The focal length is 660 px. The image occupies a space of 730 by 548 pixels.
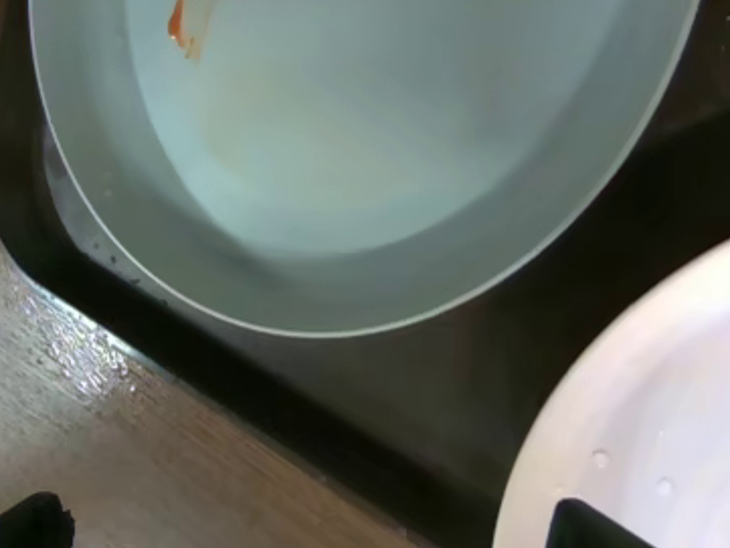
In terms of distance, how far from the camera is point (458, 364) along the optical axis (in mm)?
190

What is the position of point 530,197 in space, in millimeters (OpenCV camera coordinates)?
(41, -19, 170)

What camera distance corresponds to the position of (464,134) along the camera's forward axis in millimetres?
180

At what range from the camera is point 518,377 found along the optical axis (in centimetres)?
18.4

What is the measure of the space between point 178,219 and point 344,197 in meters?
0.060

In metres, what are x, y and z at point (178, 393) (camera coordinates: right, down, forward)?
(-0.068, 0.044, 0.234)

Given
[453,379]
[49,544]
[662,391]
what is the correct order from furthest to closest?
[453,379]
[662,391]
[49,544]

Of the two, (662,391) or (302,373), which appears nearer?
(662,391)

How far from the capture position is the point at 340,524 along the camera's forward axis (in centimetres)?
21.2

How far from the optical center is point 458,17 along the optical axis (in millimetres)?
178

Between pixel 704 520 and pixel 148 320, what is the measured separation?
0.181m

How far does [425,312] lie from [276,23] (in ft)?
0.327

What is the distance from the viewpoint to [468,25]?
177 millimetres

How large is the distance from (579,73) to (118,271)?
0.552ft

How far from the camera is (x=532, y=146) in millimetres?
173

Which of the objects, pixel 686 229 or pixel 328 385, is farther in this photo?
pixel 328 385

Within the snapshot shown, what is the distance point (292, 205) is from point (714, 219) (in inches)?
4.44

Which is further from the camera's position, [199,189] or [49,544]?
[199,189]

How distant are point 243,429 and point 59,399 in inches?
3.63

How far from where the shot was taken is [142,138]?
0.721 feet

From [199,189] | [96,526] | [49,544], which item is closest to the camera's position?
[49,544]

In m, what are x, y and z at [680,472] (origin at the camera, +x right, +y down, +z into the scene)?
(0.074, 0.047, 0.161)

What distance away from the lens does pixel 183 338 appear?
0.230m
